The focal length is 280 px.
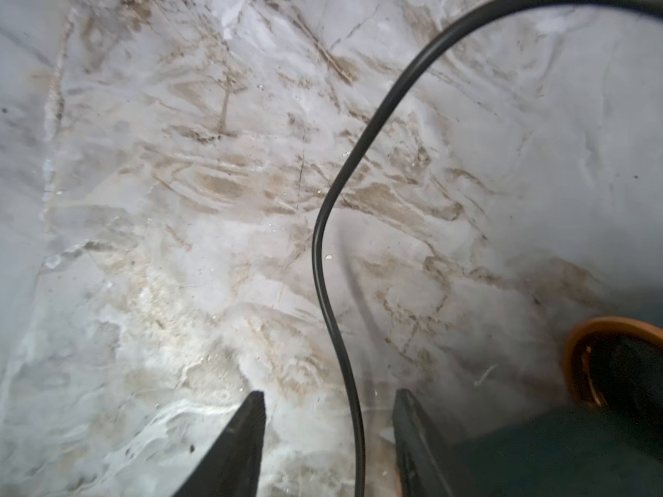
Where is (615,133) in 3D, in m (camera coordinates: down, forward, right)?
(-0.068, 0.177, 0.180)

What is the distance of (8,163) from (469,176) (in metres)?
0.265

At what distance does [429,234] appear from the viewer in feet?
0.544

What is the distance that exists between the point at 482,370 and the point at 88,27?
0.974 ft

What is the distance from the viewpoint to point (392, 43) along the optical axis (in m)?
0.173

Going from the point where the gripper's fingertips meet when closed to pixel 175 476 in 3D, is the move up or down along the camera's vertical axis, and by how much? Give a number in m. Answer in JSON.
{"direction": "down", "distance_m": 0.063}

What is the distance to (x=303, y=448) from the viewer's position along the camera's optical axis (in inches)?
6.03

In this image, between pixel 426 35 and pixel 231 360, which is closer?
pixel 231 360

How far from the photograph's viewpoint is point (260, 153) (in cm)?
16.3

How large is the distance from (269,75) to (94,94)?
10.1 centimetres

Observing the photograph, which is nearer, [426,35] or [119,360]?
[119,360]

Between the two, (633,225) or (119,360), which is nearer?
(119,360)

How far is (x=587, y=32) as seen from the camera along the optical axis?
0.593 ft

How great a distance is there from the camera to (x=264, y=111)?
0.165m

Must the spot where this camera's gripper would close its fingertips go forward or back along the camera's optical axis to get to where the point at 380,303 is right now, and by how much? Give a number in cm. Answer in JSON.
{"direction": "forward", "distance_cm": 6.6}

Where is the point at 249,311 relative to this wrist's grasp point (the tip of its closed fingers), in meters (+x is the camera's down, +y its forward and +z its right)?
(-0.017, 0.061, -0.046)

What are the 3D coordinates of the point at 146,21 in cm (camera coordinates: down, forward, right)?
(-12.7, 16.5, -11.0)

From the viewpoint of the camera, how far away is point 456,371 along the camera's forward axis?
0.161 metres

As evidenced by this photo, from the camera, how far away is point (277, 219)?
0.161m

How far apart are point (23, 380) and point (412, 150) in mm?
246

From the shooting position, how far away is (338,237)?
16.2cm

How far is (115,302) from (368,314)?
0.461 ft

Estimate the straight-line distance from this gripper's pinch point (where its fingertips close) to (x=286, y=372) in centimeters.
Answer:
6.7

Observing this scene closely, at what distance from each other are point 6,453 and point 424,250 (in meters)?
0.246

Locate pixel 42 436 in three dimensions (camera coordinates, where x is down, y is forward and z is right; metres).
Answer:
(0.092, 0.146, -0.152)
